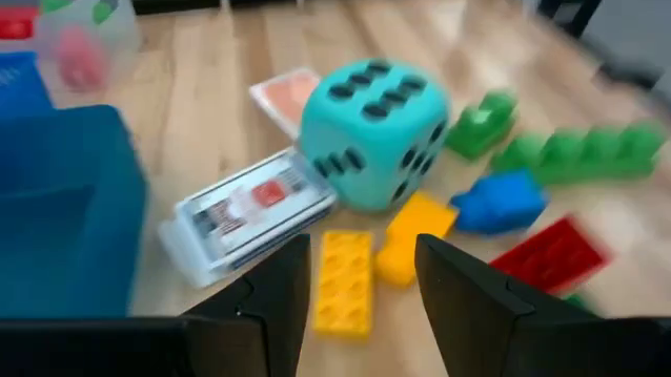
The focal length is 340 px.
<question>Which of these is closer to the viewer: the cyan dotted die located at [373, 131] or the card box located at [257, 209]? Reply in plain English.</question>
<answer>Pretty sure it's the cyan dotted die.</answer>
<question>I want the one farther from the camera, point [440, 79] or point [180, 287]. Reply in plain English.</question>
<answer>Point [440, 79], I'd say.</answer>
<question>Estimate depth: the yellow brick located at [344, 281]. Measure in inches. Reply in plain English.</question>
<answer>I'd estimate 8.0 inches.</answer>
<question>What's the z-distance of point [454, 317] from the camera in inches? Reply in plain English.</question>
<answer>Its depth is about 3.1 inches.</answer>
<question>Work out how far point [535, 275] is from the camera's viewpoint. Measure in inches. Reply in plain English.</question>
<answer>Roughly 7.9 inches from the viewpoint.</answer>
